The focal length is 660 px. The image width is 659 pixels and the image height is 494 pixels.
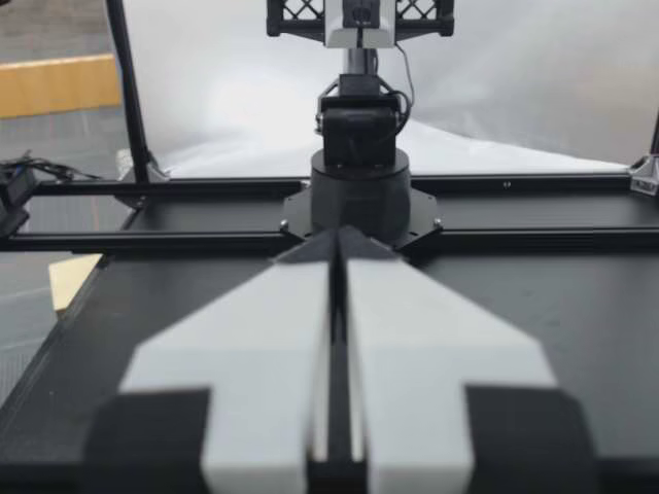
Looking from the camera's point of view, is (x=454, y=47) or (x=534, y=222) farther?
(x=454, y=47)

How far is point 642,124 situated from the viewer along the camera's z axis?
1.037m

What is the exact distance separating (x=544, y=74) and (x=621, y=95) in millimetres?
125

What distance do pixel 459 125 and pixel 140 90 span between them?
0.507m

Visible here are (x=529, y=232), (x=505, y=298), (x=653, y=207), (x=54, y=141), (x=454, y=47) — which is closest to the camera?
(x=505, y=298)

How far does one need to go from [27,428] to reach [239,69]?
647 millimetres

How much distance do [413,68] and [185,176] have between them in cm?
39.3

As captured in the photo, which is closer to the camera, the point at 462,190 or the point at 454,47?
the point at 462,190

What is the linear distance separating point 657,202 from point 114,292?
0.685m

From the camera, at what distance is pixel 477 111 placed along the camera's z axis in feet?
3.476

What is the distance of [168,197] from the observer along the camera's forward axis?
91.5 cm

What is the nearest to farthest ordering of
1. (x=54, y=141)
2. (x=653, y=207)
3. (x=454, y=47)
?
(x=653, y=207) → (x=454, y=47) → (x=54, y=141)

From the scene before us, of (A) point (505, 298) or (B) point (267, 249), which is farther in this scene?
(B) point (267, 249)

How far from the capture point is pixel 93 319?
64.3 centimetres

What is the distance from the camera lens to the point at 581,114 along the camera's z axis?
1044mm

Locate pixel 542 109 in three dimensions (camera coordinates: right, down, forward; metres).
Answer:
(0.344, -0.235, 1.047)

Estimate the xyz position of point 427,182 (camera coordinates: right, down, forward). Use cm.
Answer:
(13.8, -10.1, 89.8)

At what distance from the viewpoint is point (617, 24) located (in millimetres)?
970

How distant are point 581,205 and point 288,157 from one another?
439 mm

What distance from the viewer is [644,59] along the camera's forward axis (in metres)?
0.989

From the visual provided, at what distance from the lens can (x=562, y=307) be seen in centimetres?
64.1

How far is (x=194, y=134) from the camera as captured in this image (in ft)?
3.394

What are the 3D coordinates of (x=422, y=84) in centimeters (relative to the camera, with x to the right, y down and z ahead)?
(15.3, -27.4, 104.5)
